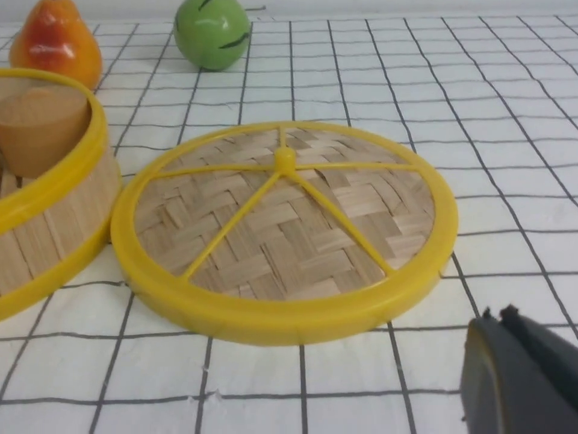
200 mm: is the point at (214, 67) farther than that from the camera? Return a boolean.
true
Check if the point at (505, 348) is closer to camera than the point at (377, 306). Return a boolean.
true
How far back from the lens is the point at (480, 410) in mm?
110
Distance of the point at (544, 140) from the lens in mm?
451
